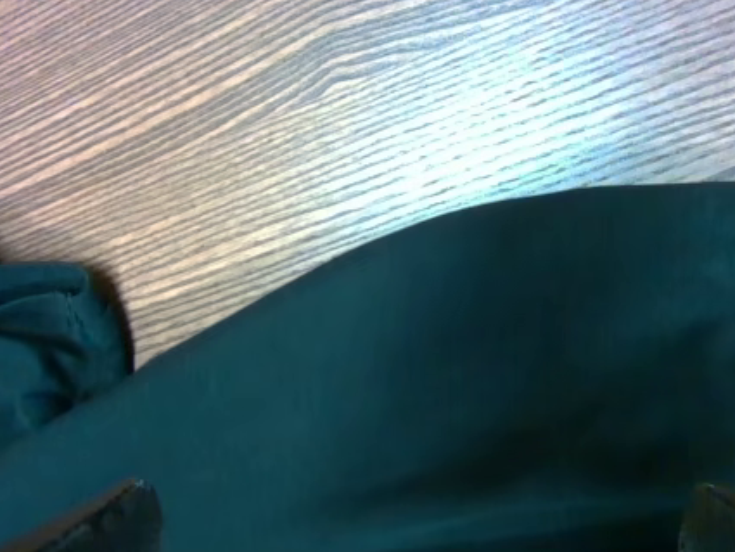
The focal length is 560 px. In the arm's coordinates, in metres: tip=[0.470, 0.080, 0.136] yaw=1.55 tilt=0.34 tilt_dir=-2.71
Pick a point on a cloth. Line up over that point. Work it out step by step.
Cloth: at (422, 443)
Where the gripper would land: (472, 353)
Gap right in the image ≈ -0.020 m
Gap up in the image ≈ -0.039 m
Image right, in the arm's axes = (cos(yaw), sin(yaw)) = (cos(1.55), sin(1.55)) = (0.021, 1.000)
Image up, in the arm's axes = (-sin(yaw), cos(yaw)) = (-1.000, 0.021)
Move = gap right · image right + gap up · image up = -0.020 · (0.021, 1.000) + (-0.039) · (-1.000, 0.021) = (0.039, -0.021) m
New position = tip + move = (0.470, 0.080) + (0.039, -0.021) = (0.509, 0.059) m
Distance to move = √(0.039² + (-0.021)²) = 0.044 m
Lined up before the move (within 0.02 m)? 0.044 ≥ 0.02, so no
